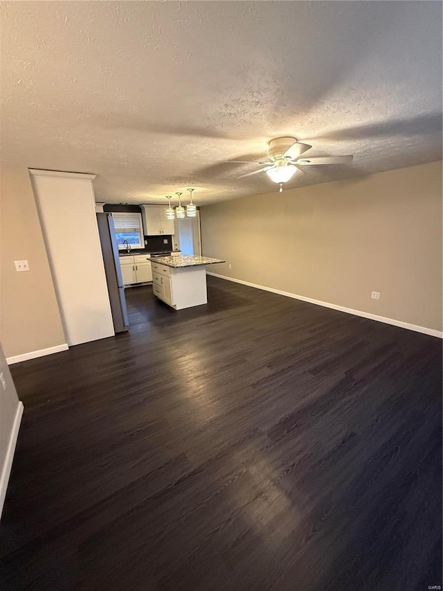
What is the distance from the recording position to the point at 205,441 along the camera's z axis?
172 centimetres

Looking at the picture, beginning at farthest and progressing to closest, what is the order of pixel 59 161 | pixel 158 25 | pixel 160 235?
1. pixel 160 235
2. pixel 59 161
3. pixel 158 25

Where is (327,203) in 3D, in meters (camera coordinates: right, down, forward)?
(1.86, -1.61, 4.07)

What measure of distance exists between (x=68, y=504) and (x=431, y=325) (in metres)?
4.22

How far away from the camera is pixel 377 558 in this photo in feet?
3.61

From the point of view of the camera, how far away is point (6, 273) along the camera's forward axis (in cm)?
266

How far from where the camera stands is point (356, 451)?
161 centimetres

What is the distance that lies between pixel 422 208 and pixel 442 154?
0.66m

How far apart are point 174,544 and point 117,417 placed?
105 cm

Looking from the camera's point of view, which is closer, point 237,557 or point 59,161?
point 237,557

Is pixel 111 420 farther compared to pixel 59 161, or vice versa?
pixel 59 161

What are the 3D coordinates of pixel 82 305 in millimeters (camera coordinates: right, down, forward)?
(-1945, 135, 3242)

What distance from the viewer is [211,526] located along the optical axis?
1227 mm

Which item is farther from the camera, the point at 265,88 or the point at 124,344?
the point at 124,344

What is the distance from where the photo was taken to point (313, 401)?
2.07 meters

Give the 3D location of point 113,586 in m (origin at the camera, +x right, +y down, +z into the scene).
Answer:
(-0.47, 1.28, 1.03)

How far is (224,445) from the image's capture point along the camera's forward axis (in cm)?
168

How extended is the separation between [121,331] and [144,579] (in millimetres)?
2973

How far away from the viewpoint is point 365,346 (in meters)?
2.94

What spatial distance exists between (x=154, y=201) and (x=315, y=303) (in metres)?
4.66

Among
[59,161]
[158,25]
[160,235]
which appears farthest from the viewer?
[160,235]

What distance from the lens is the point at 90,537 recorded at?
47.1 inches

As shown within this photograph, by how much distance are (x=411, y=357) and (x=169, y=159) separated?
11.4 ft
